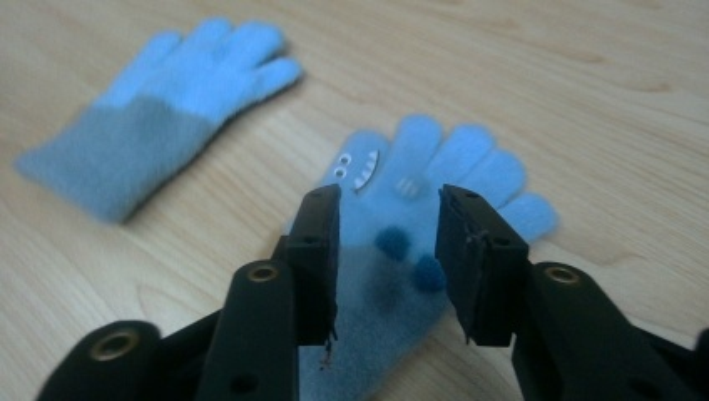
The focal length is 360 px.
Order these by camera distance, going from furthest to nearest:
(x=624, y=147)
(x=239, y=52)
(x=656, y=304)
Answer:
(x=239, y=52)
(x=624, y=147)
(x=656, y=304)

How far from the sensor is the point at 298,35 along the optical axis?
0.205 m

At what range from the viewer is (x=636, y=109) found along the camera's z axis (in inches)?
6.85

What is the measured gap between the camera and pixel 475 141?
0.168 m

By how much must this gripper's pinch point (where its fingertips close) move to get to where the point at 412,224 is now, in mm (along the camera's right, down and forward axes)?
(16, 4, 40)

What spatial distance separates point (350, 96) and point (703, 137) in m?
0.165

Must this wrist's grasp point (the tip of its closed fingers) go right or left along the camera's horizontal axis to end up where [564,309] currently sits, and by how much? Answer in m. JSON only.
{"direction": "right", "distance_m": 0.026}

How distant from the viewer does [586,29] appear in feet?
0.654

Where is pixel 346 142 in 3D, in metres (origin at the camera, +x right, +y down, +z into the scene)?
(-0.003, -0.027, 0.172)

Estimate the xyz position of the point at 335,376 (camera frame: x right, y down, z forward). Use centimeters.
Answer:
(-0.7, 6.2, 12.8)

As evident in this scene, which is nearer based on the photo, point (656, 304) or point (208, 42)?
point (656, 304)

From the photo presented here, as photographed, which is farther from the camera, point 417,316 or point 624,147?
point 624,147

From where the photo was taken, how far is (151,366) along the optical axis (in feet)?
0.172

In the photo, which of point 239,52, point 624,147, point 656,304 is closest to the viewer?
point 656,304

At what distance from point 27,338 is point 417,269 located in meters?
0.153

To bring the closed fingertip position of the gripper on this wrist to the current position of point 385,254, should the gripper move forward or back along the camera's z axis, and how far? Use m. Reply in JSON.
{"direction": "forward", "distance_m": 0.035}

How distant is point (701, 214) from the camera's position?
15.0 cm

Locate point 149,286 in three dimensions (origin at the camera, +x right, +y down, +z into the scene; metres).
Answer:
(-0.082, 0.035, 0.146)

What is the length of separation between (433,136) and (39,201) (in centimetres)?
18.4

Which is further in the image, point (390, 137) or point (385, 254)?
point (390, 137)

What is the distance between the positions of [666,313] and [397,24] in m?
0.184

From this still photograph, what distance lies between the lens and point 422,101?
0.181 metres

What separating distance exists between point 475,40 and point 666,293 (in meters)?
0.147

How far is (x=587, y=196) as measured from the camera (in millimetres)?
155

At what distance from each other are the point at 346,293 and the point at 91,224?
0.384 ft

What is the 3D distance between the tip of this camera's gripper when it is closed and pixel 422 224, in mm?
45

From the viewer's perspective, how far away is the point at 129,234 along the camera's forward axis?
15.6 centimetres
